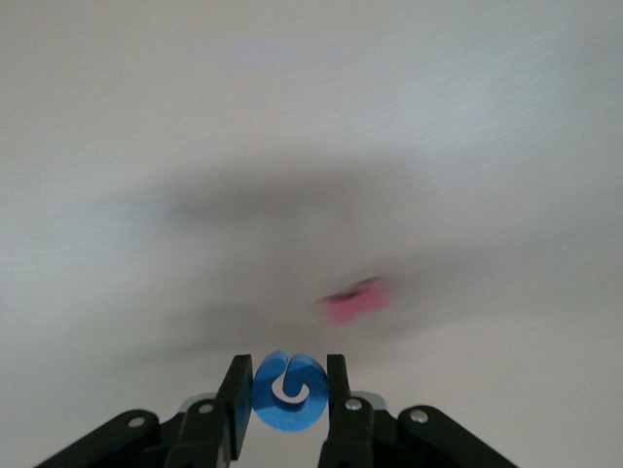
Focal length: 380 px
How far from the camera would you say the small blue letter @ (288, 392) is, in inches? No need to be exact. 6
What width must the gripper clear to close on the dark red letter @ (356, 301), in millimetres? 16
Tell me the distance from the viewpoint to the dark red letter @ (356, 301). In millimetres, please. 204
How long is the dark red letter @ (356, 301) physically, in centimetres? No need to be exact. 4
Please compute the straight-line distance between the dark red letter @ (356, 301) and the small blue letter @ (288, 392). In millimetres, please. 72
